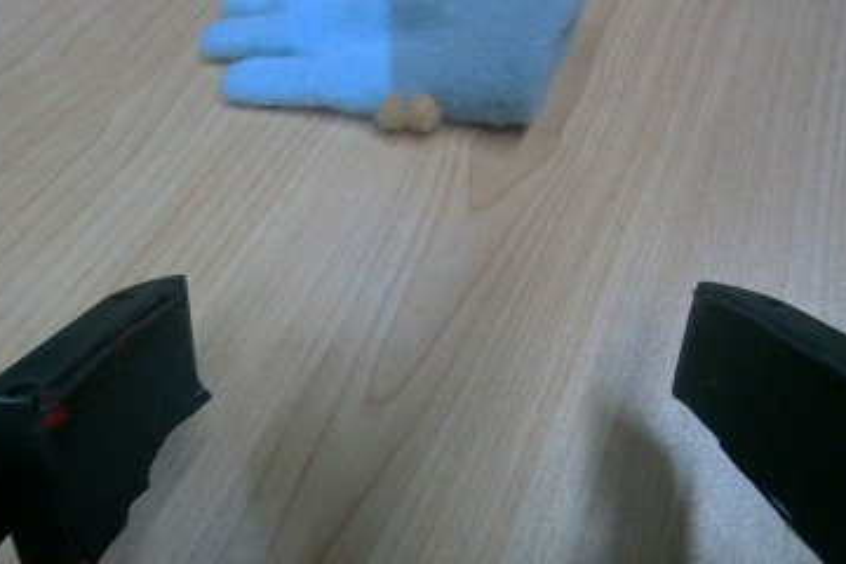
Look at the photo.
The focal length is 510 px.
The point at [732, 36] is 0 inches above the table.
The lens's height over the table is 4 inches.
